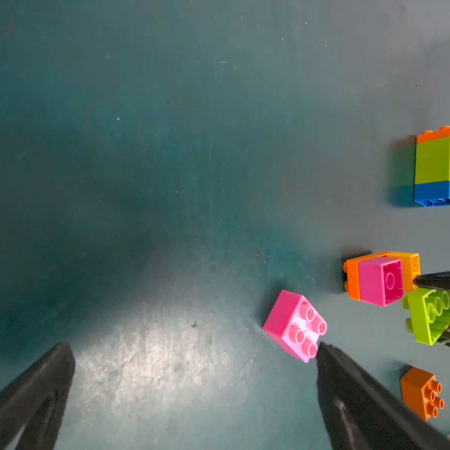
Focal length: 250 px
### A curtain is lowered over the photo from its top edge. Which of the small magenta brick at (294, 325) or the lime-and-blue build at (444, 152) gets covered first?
the lime-and-blue build

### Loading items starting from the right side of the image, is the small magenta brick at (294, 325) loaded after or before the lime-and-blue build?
after

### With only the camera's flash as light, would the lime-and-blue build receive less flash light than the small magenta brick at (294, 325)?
yes

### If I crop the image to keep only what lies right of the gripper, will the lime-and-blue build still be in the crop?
yes

